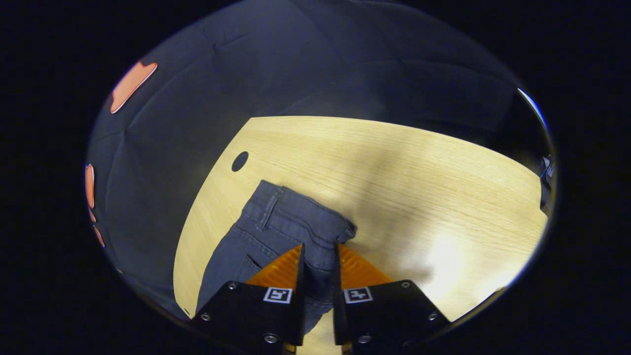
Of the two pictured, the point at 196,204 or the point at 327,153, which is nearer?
the point at 327,153

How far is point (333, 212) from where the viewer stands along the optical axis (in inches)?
6.43

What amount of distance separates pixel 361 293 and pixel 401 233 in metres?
0.09

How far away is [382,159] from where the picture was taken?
181mm

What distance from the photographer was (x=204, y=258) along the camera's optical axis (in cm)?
22.8

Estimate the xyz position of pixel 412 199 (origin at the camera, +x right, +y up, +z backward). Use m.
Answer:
(0.100, -0.022, -0.142)

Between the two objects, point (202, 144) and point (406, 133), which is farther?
point (202, 144)

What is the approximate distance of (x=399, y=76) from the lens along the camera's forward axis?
384 mm

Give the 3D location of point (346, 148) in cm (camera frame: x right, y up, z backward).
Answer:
(4.2, 5.2, -21.3)

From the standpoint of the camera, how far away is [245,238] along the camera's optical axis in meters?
0.19

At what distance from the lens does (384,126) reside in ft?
0.68

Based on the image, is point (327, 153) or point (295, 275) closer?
point (295, 275)

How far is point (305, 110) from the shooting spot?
564 mm

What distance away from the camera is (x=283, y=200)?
197mm

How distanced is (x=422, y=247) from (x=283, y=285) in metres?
0.13

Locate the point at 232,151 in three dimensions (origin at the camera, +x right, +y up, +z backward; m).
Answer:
(-0.228, 0.093, -0.378)

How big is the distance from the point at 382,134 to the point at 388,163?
57 mm

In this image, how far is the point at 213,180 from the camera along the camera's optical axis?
0.35m

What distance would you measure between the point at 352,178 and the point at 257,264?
170 mm

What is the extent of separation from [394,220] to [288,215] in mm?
119

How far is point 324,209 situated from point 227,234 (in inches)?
6.52

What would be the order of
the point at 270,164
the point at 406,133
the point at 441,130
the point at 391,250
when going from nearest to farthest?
the point at 391,250 → the point at 406,133 → the point at 270,164 → the point at 441,130

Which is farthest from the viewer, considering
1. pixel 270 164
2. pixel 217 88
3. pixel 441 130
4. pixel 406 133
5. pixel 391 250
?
pixel 441 130
